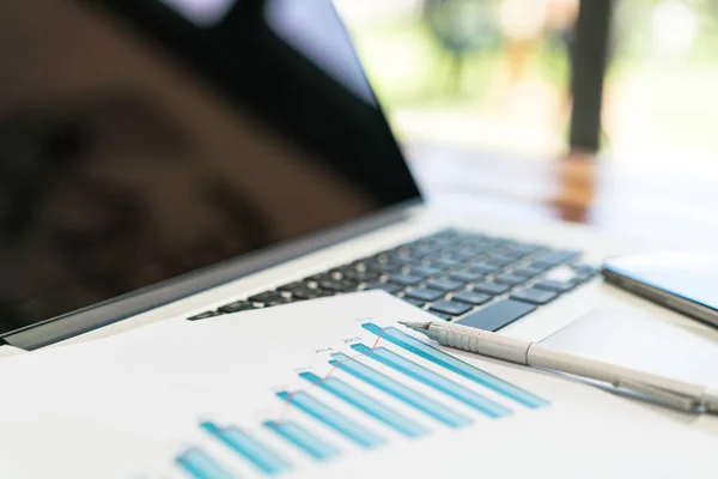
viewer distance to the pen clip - 43.9cm
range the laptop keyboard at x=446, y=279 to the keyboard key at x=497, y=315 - 5.1cm
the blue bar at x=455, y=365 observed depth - 47.0cm
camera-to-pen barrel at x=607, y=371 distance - 45.0cm
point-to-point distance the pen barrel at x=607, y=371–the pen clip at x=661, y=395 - 2.2cm
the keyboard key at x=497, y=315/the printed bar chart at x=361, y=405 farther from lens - the keyboard key
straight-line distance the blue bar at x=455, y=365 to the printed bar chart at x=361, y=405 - 5.2cm
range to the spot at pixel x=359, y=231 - 66.0cm
